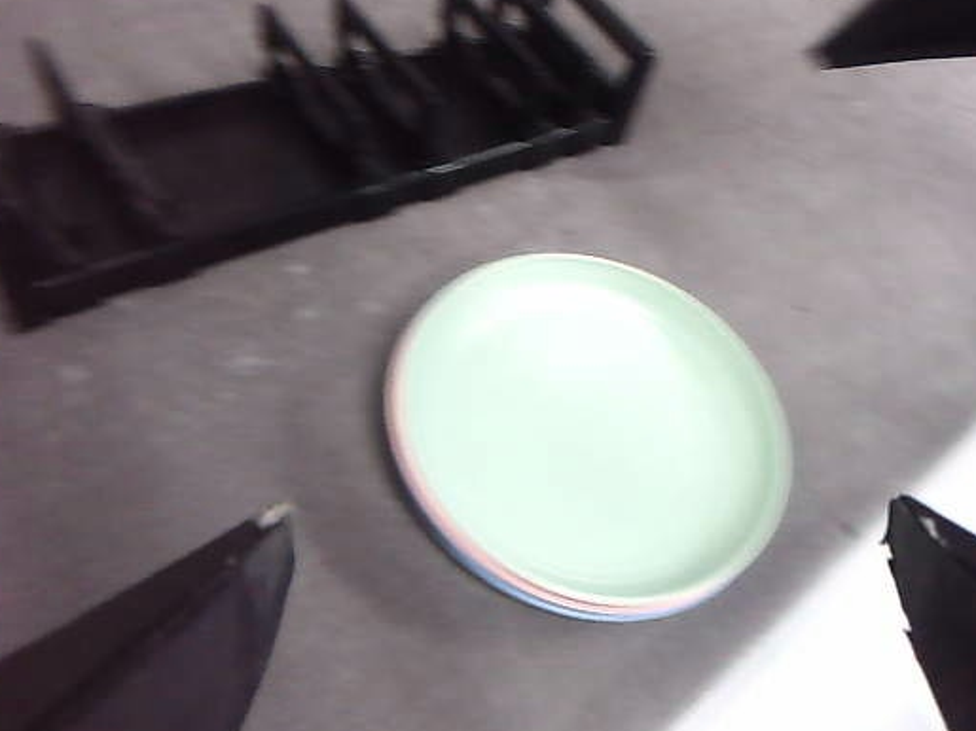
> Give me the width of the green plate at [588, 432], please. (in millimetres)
About 216 millimetres, judging by the image.
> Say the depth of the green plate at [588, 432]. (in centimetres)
That's 47.0 centimetres.
